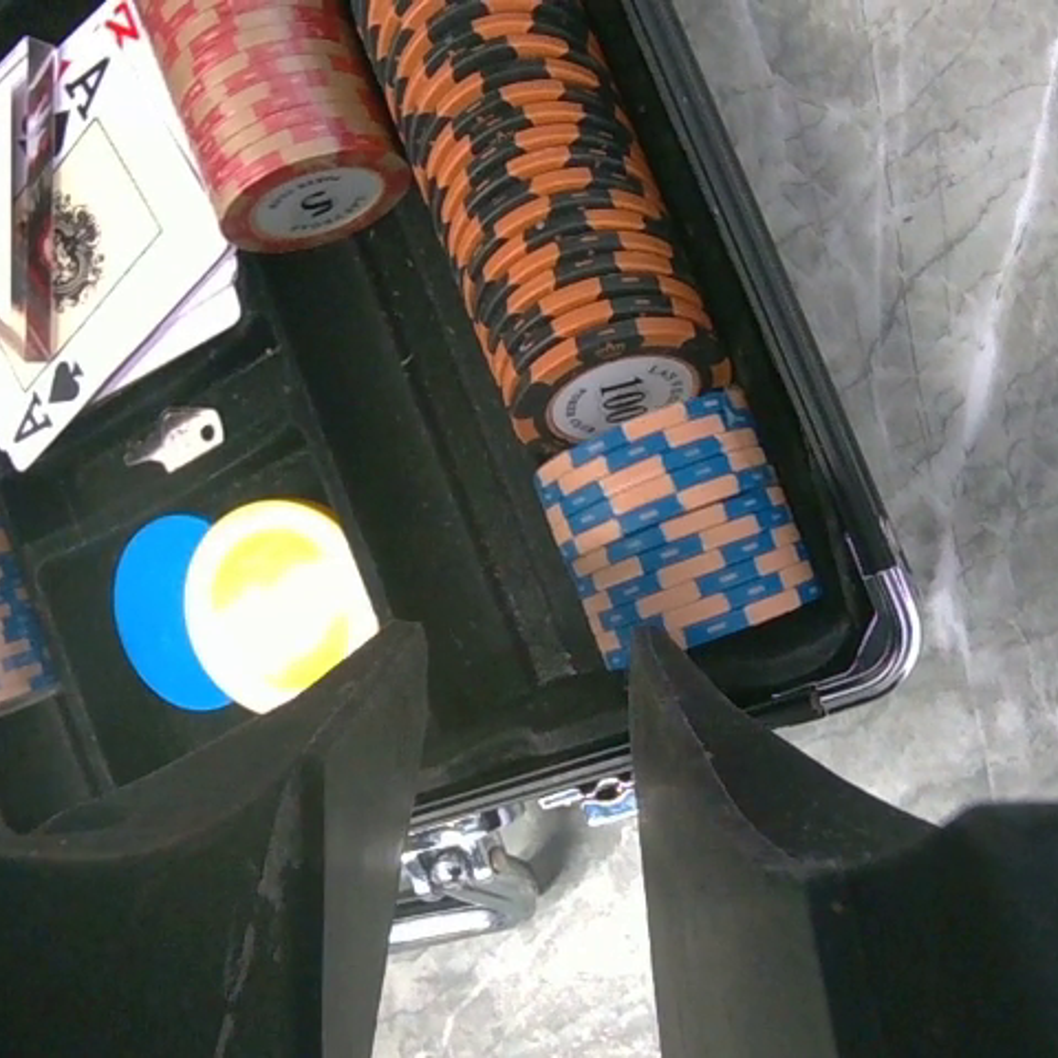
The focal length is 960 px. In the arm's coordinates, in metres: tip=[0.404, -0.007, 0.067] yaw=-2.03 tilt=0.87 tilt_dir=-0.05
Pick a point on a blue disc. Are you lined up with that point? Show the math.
Blue disc: pixel (148, 574)
Where the gripper would land, going straight down: (569, 624)
Offset right in the picture ≈ -0.127 m
Offset up in the picture ≈ -0.003 m
Picture right, in the arm's axes = (cos(yaw), sin(yaw)) = (cos(-2.03), sin(-2.03)) = (-0.443, -0.896)
Picture up, in the arm's axes = (-sin(yaw), cos(yaw)) = (0.896, -0.443)
Move = offset right × picture right + offset up × picture up = -0.127 × (-0.443, -0.896) + (-0.003) × (0.896, -0.443) = (0.054, 0.115) m
New position = tip + move = (0.404, -0.007) + (0.054, 0.115) = (0.458, 0.108) m
Distance to move = √(0.054² + 0.115²) = 0.127 m
Lined up (within 0.02 m)? 0.127 ≥ 0.02, so no
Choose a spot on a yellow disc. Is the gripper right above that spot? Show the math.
Yellow disc: pixel (278, 607)
Where the gripper would land, going straight down: (569, 624)
Offset right in the picture ≈ -0.079 m
Offset up in the picture ≈ -0.007 m
Picture right, in the arm's axes = (cos(yaw), sin(yaw)) = (cos(-2.03), sin(-2.03)) = (-0.443, -0.896)
Picture up, in the arm's axes = (-sin(yaw), cos(yaw)) = (0.896, -0.443)
Move = offset right × picture right + offset up × picture up = -0.079 × (-0.443, -0.896) + (-0.007) × (0.896, -0.443) = (0.029, 0.074) m
New position = tip + move = (0.404, -0.007) + (0.029, 0.074) = (0.433, 0.067) m
Distance to move = √(0.029² + 0.074²) = 0.079 m
Lined up (within 0.02 m)? 0.079 ≥ 0.02, so no
